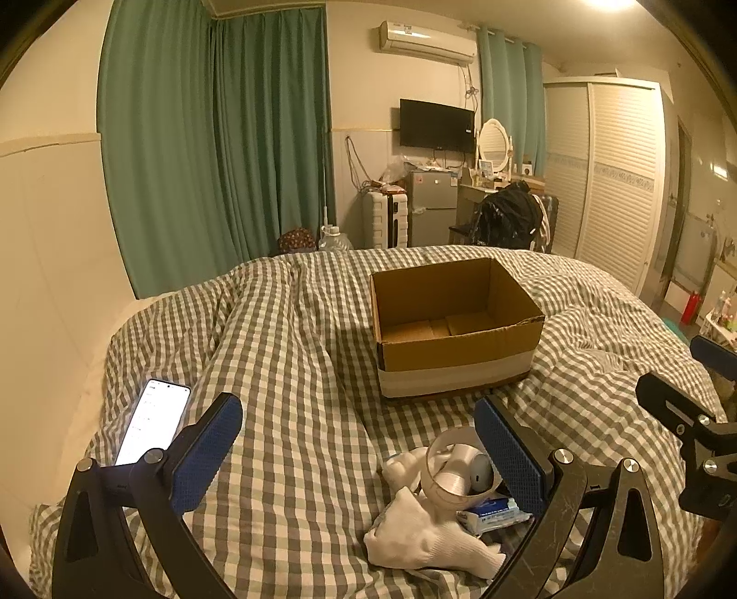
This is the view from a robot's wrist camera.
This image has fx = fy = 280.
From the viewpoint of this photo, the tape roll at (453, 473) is 0.24 metres away.
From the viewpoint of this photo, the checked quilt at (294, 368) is 0.33 metres away.
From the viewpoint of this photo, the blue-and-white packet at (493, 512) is 0.17 metres away.
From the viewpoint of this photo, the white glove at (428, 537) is 0.17 metres away.
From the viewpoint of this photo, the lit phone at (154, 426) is 0.25 metres away.
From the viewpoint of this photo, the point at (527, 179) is 1.92 metres away.
